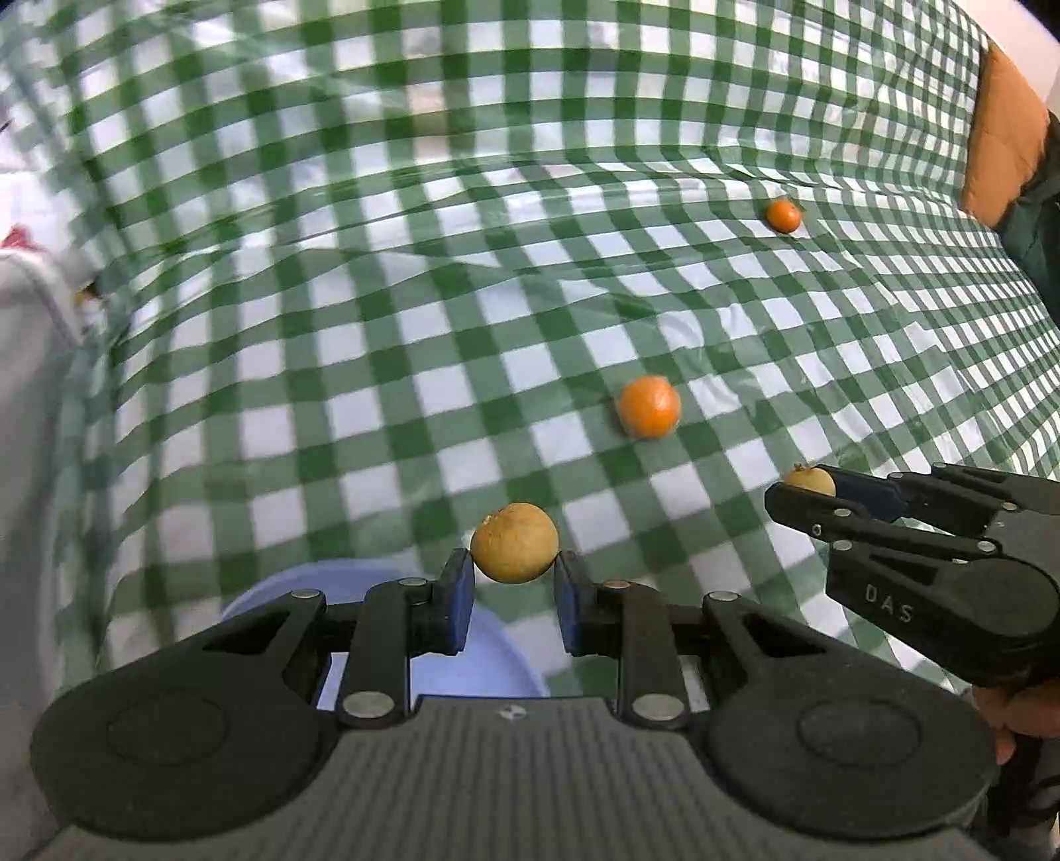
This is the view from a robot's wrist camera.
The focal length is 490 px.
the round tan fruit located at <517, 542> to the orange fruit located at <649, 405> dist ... 7 inches
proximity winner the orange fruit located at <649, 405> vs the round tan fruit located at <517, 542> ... the round tan fruit
